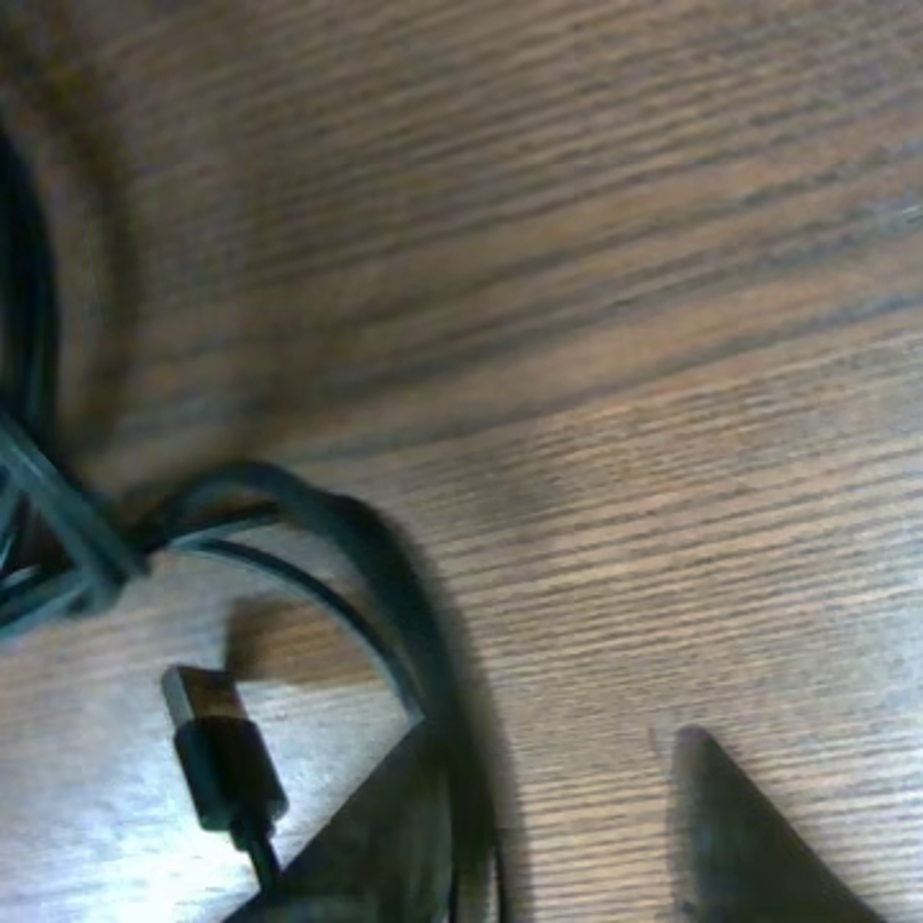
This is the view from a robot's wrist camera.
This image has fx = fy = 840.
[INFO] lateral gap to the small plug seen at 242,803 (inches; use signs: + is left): 2
